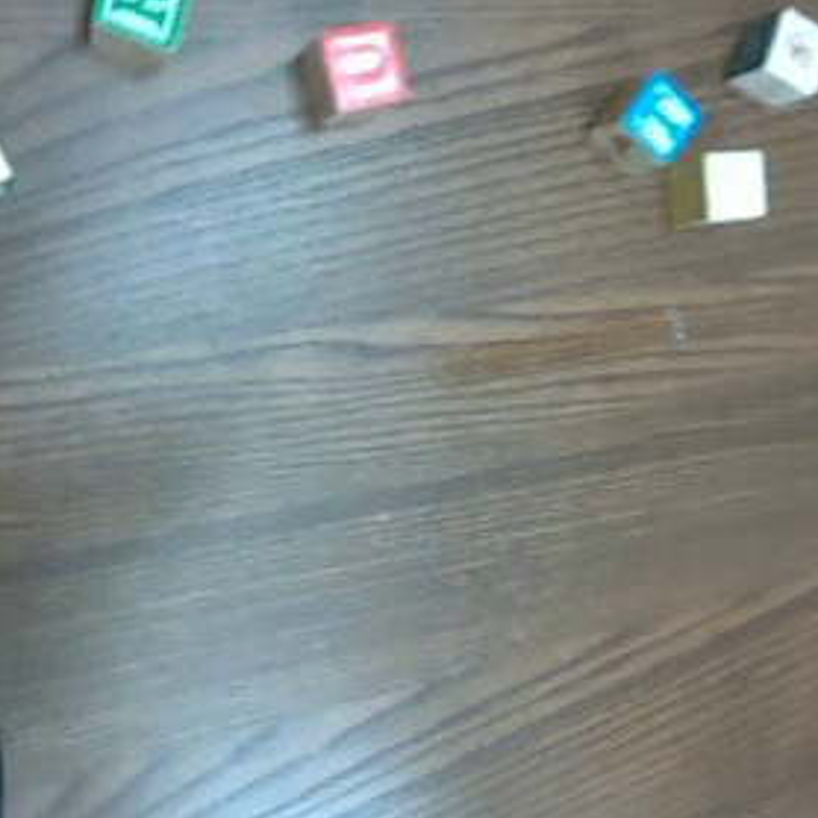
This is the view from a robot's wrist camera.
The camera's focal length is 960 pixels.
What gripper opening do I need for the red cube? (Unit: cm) 4.1 cm
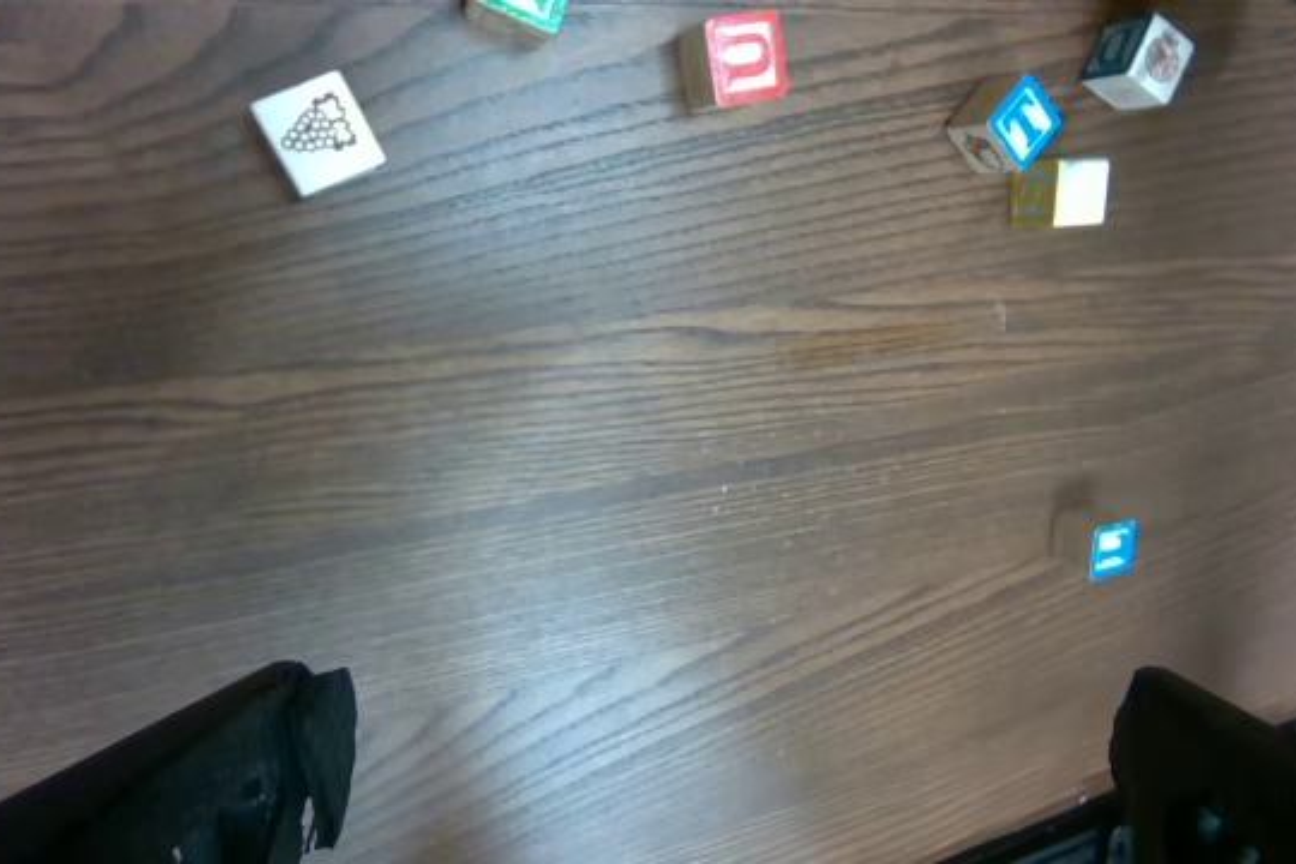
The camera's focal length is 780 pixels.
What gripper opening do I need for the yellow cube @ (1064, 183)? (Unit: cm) 3.0 cm
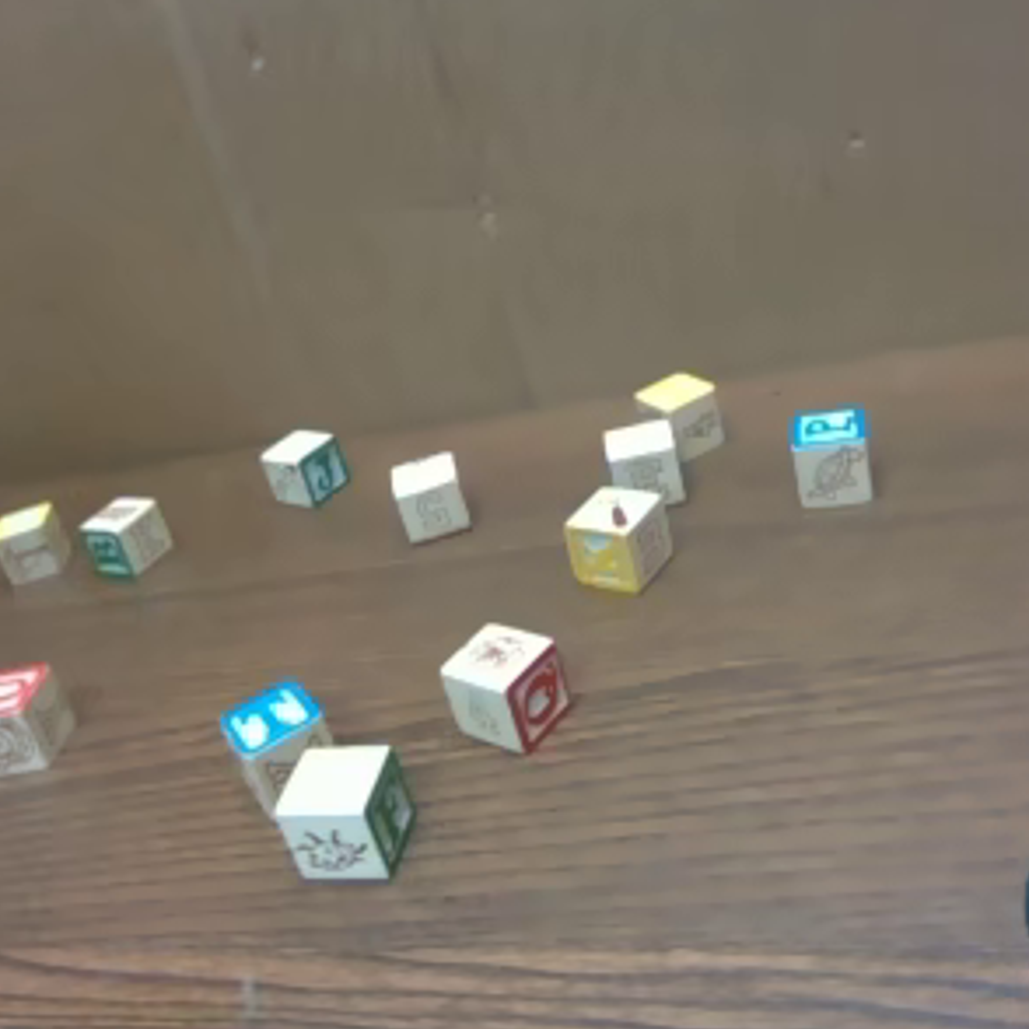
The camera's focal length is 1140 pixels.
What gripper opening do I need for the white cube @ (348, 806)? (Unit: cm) 4.5 cm
